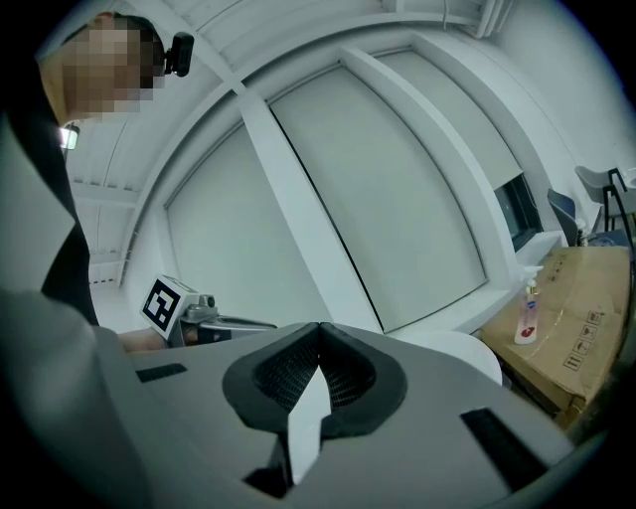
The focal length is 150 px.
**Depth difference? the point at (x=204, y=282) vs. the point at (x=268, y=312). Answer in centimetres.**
Around 19.2 centimeters

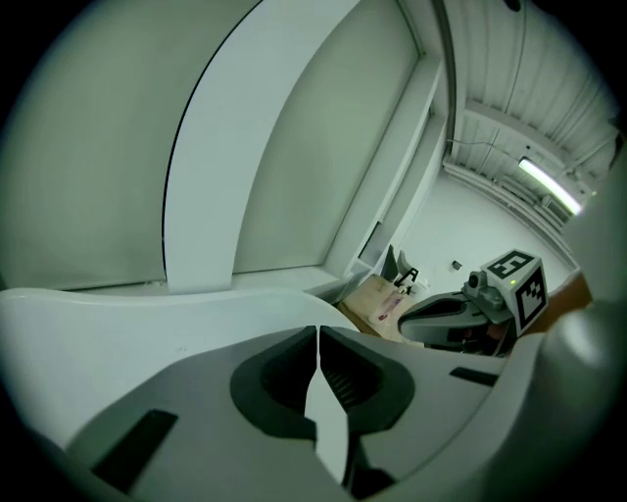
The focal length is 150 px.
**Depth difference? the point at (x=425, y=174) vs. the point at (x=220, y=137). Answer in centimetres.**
Around 117.3 centimeters

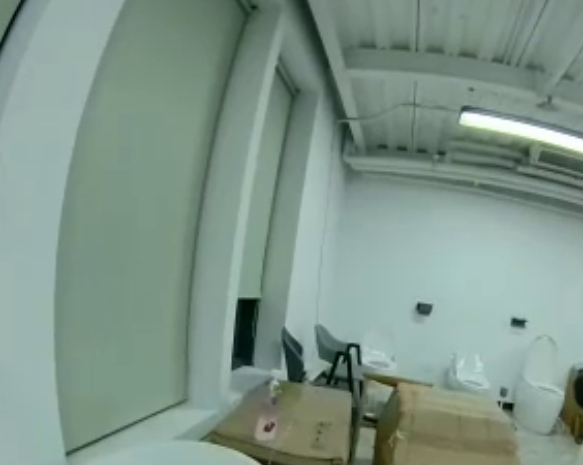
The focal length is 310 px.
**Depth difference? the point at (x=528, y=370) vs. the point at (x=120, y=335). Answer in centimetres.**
Around 145.9 centimeters

